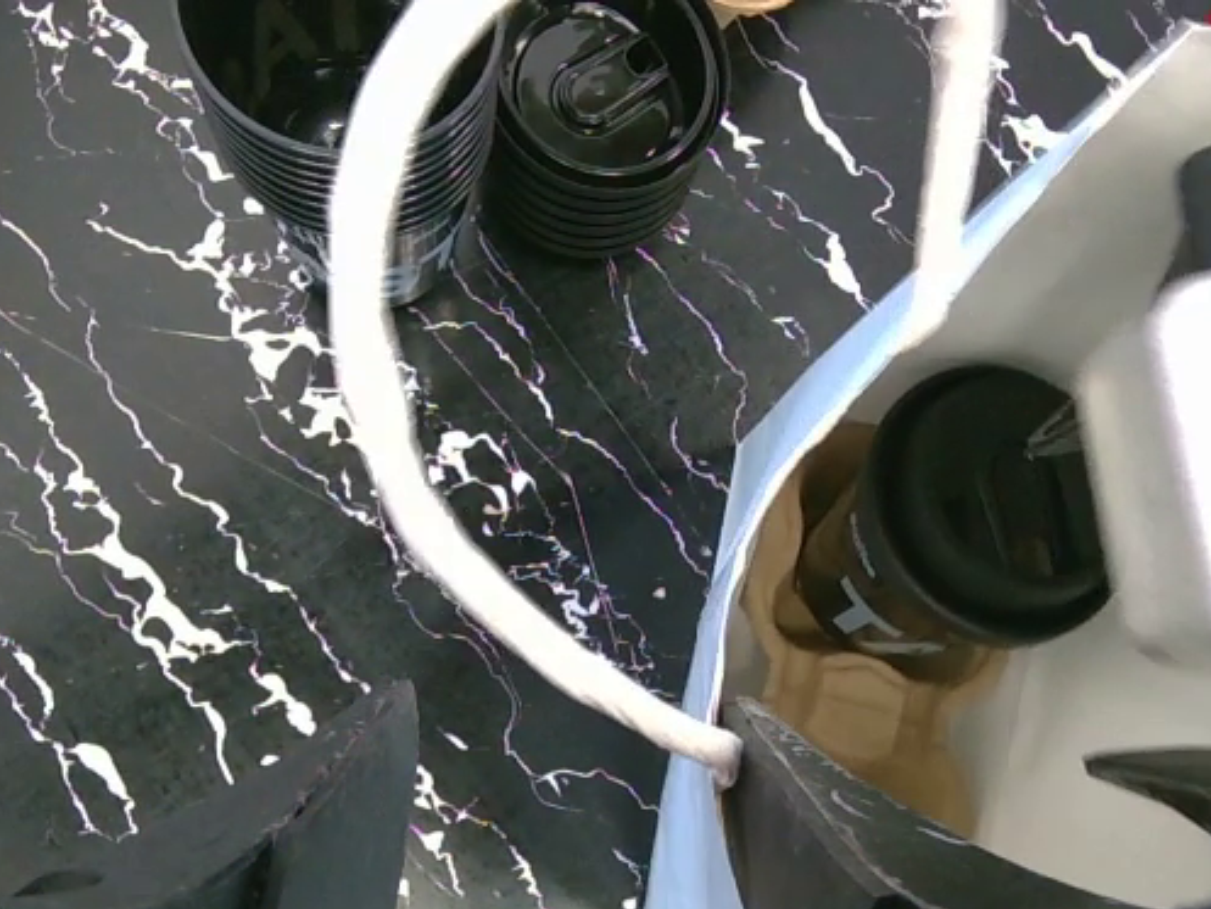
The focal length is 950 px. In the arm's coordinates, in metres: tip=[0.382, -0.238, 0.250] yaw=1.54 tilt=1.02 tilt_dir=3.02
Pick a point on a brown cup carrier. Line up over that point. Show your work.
Brown cup carrier: pixel (875, 720)
Going straight down, the gripper lands at: (485, 728)
Offset right in the image ≈ 0.144 m
Offset up in the image ≈ 0.004 m
Image right, in the arm's axes = (cos(yaw), sin(yaw)) = (cos(1.54), sin(1.54)) = (0.031, 1.000)
Image up, in the arm's axes = (-sin(yaw), cos(yaw)) = (-1.000, 0.031)
Move = offset right · image right + offset up · image up = 0.144 · (0.031, 1.000) + 0.004 · (-1.000, 0.031) = (0.000, 0.144) m
New position = tip + move = (0.382, -0.238) + (0.000, 0.144) = (0.382, -0.094) m
Distance to move = √(0.000² + 0.144²) = 0.144 m
Lined up before moving (within 0.02 m)? 0.144 ≥ 0.02, so no
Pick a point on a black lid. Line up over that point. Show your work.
Black lid: pixel (978, 473)
Going straight down, the gripper lands at: (485, 728)
Offset right in the image ≈ 0.138 m
Offset up in the image ≈ 0.076 m
Image right, in the arm's axes = (cos(yaw), sin(yaw)) = (cos(1.54), sin(1.54)) = (0.031, 1.000)
Image up, in the arm's axes = (-sin(yaw), cos(yaw)) = (-1.000, 0.031)
Move = offset right · image right + offset up · image up = 0.138 · (0.031, 1.000) + 0.076 · (-1.000, 0.031) = (-0.072, 0.140) m
New position = tip + move = (0.382, -0.238) + (-0.072, 0.140) = (0.310, -0.098) m
Distance to move = √((-0.072)² + 0.140²) = 0.157 m
Lined up before moving (within 0.02 m)? 0.157 ≥ 0.02, so no
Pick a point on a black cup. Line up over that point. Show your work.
Black cup: pixel (278, 67)
Going straight down, the gripper lands at: (485, 728)
Offset right in the image ≈ -0.080 m
Offset up in the image ≈ 0.217 m
Image right, in the arm's axes = (cos(yaw), sin(yaw)) = (cos(1.54), sin(1.54)) = (0.031, 1.000)
Image up, in the arm's axes = (-sin(yaw), cos(yaw)) = (-1.000, 0.031)
Move = offset right · image right + offset up · image up = -0.080 · (0.031, 1.000) + 0.217 · (-1.000, 0.031) = (-0.219, -0.073) m
New position = tip + move = (0.382, -0.238) + (-0.219, -0.073) = (0.163, -0.311) m
Distance to move = √((-0.219)² + (-0.073)²) = 0.231 m
Lined up before moving (within 0.02 m)? 0.231 ≥ 0.02, so no
